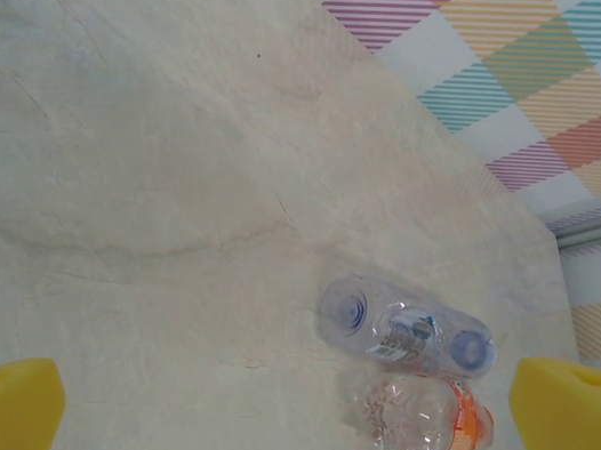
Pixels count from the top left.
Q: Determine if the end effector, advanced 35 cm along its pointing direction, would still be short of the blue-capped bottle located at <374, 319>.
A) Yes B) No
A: B
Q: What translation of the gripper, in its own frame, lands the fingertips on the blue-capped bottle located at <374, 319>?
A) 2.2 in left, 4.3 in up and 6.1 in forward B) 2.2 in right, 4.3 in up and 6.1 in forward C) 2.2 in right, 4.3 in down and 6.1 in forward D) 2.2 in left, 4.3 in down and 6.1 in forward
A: C
